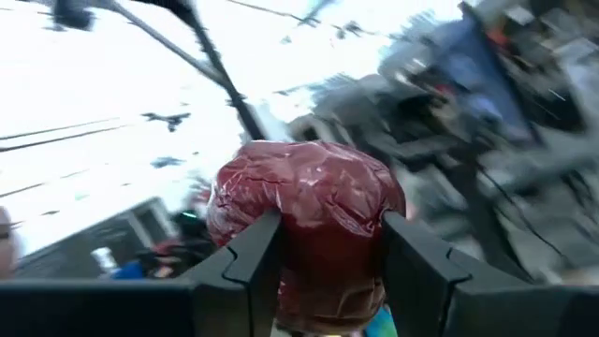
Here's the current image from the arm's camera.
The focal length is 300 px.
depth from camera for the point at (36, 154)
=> 10.0 ft.
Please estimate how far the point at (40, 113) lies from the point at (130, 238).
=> 5.0 ft.
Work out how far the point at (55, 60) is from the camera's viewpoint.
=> 9.6 ft.
